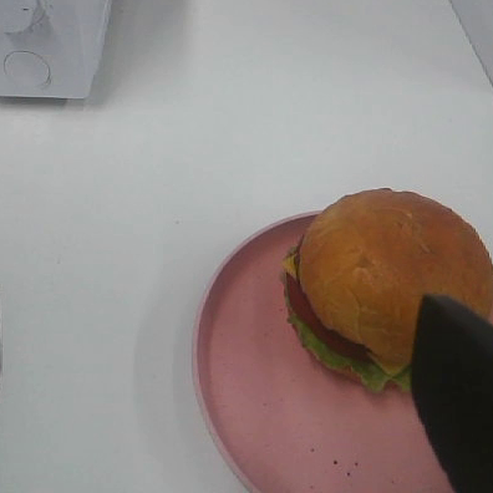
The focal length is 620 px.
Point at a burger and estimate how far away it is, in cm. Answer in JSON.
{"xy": [390, 281], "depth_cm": 29.1}
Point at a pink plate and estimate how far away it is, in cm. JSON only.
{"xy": [250, 394], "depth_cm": 33.8}
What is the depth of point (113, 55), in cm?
56.8
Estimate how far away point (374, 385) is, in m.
0.329
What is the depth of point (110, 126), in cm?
50.5
